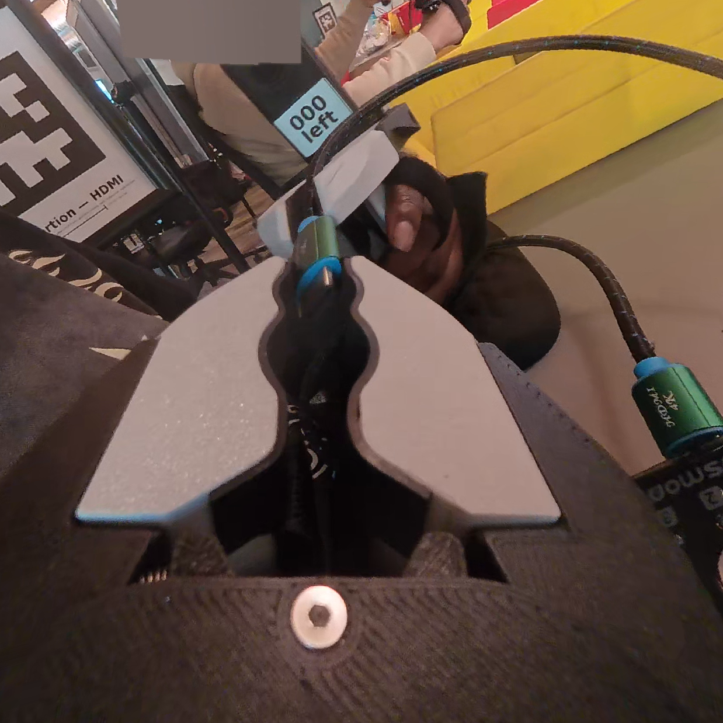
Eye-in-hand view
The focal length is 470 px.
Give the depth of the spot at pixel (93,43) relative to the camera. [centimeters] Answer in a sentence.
I'd estimate 68.0 cm.
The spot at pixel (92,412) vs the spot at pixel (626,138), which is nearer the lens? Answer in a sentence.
The spot at pixel (92,412) is closest.
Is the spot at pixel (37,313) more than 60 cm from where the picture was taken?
no
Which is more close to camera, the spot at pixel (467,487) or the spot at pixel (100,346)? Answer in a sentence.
The spot at pixel (467,487) is nearer.
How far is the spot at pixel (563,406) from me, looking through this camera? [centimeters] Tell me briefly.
Somewhere near 22.9 cm.
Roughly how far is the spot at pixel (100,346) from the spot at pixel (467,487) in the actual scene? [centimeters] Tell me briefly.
Close to 24.7 cm.
